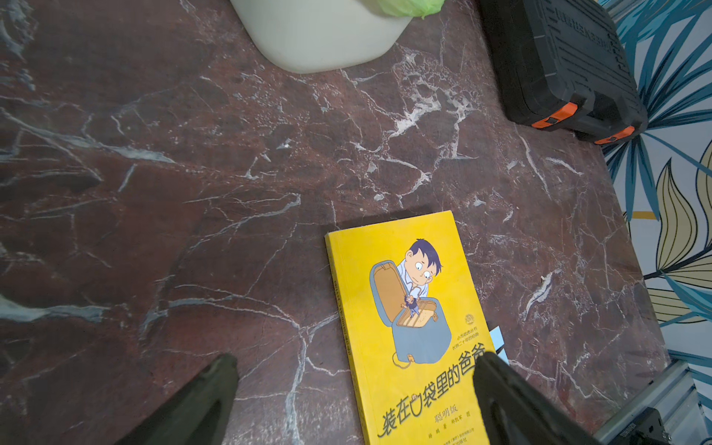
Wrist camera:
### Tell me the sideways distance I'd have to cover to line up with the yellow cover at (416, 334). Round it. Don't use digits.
Two inches right

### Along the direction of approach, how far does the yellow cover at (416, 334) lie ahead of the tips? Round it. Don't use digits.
Four inches

